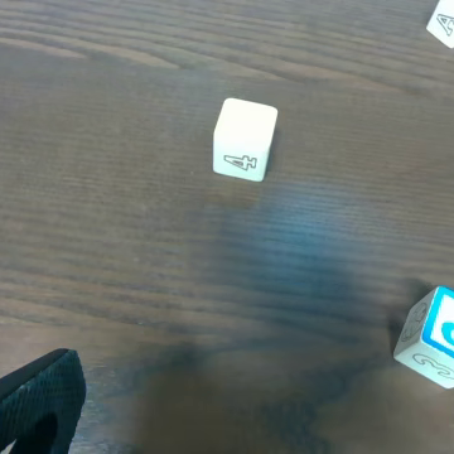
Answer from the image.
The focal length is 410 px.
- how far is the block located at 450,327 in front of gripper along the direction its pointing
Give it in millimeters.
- About 65 mm
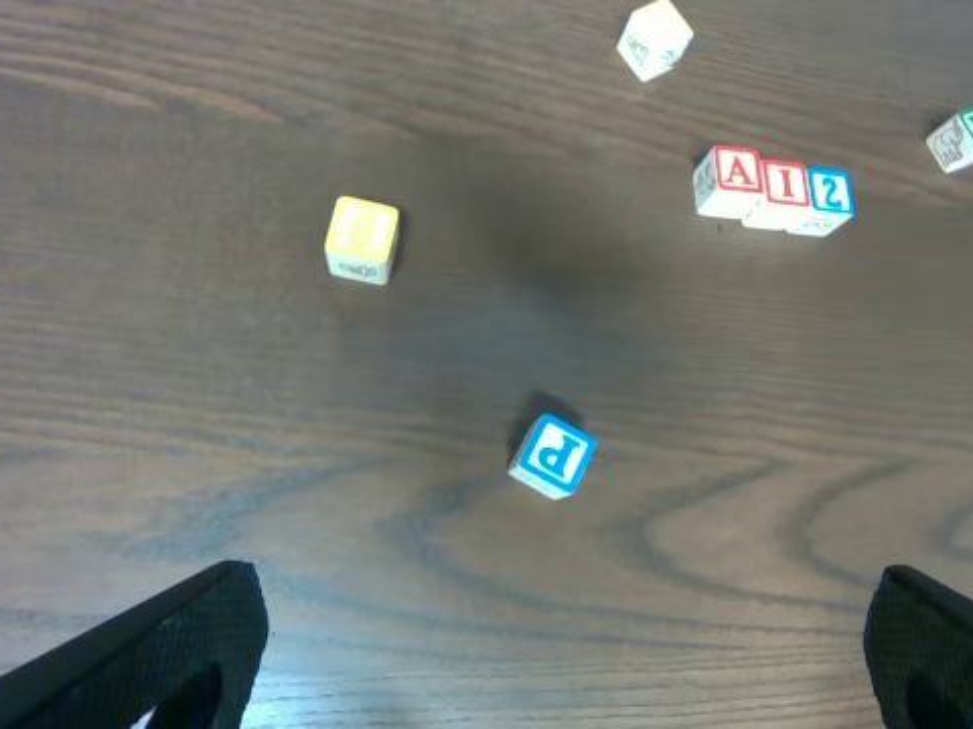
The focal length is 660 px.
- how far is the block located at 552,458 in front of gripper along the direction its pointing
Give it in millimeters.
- About 187 mm
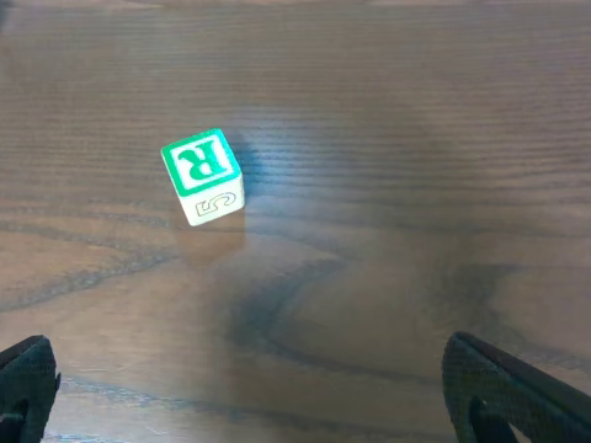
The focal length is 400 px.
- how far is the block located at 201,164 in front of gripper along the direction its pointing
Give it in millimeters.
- About 102 mm
